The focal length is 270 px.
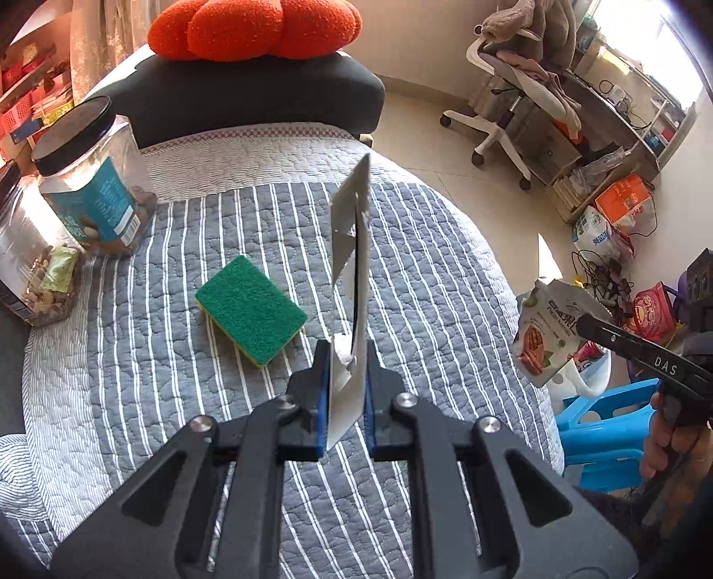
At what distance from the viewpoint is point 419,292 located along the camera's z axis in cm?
30.2

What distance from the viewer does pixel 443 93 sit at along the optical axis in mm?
1325

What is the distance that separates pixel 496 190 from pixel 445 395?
1055 mm

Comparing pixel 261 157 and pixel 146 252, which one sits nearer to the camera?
pixel 146 252

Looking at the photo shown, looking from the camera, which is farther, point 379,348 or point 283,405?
point 379,348

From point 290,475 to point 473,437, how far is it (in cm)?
19.1

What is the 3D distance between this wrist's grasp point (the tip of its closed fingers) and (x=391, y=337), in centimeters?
14.7

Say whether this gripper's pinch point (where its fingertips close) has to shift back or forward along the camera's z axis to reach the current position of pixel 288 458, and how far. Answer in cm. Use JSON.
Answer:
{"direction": "back", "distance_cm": 6.6}

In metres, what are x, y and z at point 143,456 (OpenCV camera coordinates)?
(-0.175, 0.154, 0.153)

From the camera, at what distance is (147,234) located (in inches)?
9.87

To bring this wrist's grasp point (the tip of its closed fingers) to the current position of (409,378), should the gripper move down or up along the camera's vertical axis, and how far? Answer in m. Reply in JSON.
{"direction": "down", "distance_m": 0.061}

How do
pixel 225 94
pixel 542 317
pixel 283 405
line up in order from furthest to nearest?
pixel 225 94, pixel 542 317, pixel 283 405

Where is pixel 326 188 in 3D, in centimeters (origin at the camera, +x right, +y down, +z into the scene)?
(-2.2, -11.5, 33.1)

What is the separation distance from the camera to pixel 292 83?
33.8 cm

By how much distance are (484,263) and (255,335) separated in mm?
309

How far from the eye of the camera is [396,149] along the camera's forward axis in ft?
3.075

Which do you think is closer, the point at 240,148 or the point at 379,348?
the point at 379,348

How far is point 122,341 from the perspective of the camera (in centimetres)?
19.5

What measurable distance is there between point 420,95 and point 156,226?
163.9 centimetres

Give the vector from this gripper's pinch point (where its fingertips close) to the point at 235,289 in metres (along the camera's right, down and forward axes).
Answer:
(-0.093, -0.027, 0.091)

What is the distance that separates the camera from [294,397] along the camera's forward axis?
0.077m

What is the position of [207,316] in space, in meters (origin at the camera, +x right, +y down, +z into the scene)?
(-0.127, 0.033, 0.233)

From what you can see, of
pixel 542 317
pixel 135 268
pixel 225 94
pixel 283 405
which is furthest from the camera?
pixel 225 94

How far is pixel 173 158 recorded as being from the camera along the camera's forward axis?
304 mm

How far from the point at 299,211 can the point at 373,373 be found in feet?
0.816

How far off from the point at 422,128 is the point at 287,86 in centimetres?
97.7

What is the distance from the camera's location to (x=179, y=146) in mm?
316
